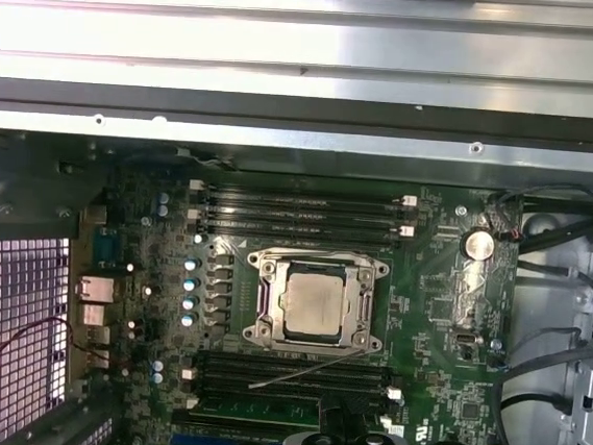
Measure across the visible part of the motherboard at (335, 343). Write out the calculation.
Real size ≈ 30.7 cm
Opposite edges: (87, 326), (505, 356)
Size in pixels = sqrt((505 - 87)^2 + (356 - 326)^2) = 419 px
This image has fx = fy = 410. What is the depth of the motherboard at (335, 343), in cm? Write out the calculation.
Distance from the camera = focal length * real size / size in pixels = 410 * 30.7 / 419 = 30.0 cm
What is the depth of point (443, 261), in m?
0.301
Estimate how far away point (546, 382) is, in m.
0.316
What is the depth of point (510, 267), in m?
0.300
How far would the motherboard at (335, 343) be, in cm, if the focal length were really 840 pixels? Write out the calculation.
Distance from the camera = focal length * real size / size in pixels = 840 * 30.7 / 419 = 61.5 cm
